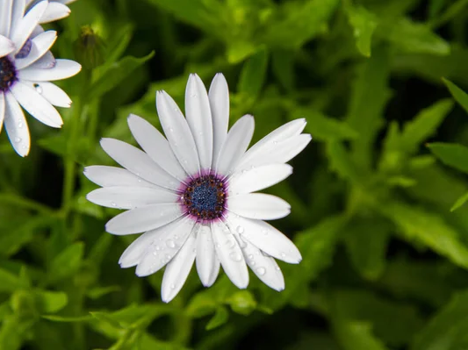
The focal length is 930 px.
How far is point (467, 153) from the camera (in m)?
0.261
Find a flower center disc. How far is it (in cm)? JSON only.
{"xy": [205, 197], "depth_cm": 24.4}
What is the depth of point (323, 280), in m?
0.343
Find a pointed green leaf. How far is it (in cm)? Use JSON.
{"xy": [413, 37], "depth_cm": 30.5}
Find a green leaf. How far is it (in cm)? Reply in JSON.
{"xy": [368, 105], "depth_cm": 30.9}
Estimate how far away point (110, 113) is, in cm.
34.9
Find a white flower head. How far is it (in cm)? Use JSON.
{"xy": [200, 191], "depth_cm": 24.5}
